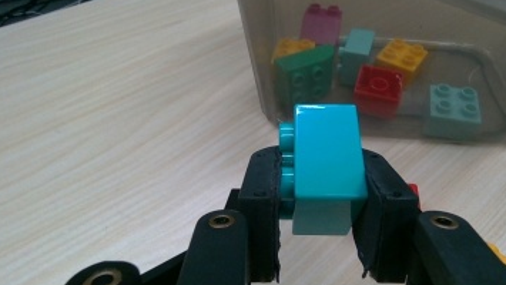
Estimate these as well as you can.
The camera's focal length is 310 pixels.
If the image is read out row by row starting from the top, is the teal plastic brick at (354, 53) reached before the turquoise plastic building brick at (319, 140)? yes
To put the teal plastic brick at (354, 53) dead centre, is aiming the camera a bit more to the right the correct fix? yes
